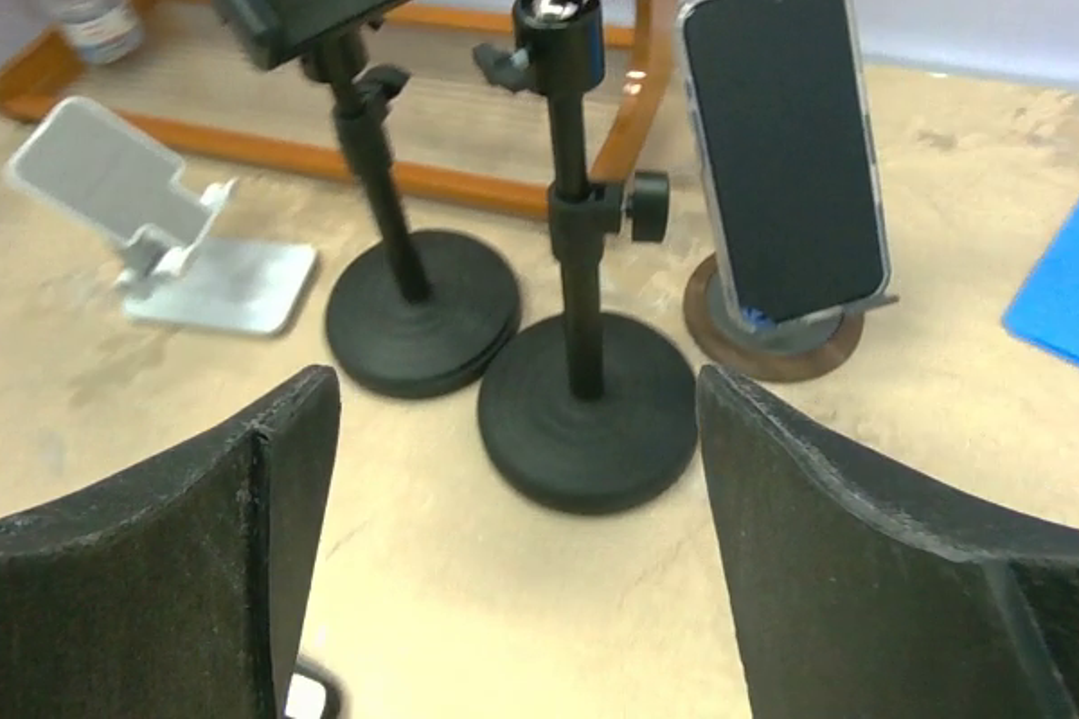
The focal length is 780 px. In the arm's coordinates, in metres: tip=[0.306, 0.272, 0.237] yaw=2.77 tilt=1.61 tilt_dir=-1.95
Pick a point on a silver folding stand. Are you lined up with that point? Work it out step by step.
Silver folding stand: at (164, 216)
Going straight down, the gripper lands at: (599, 693)
Gap right in the image ≈ -0.218 m
Gap up in the image ≈ 0.225 m
Image right, in the arm's axes = (cos(yaw), sin(yaw)) = (cos(2.77), sin(2.77)) = (-0.932, 0.363)
Image up, in the arm's axes = (-sin(yaw), cos(yaw)) = (-0.363, -0.932)
Move = gap right × image right + gap up × image up = -0.218 × (-0.932, 0.363) + 0.225 × (-0.363, -0.932) = (0.122, -0.289) m
New position = tip + move = (0.306, 0.272) + (0.122, -0.289) = (0.428, -0.017) m
Length of the move = √(0.122² + (-0.289)²) = 0.314 m
Lined up (within 0.02 m)? 0.314 ≥ 0.02, so no
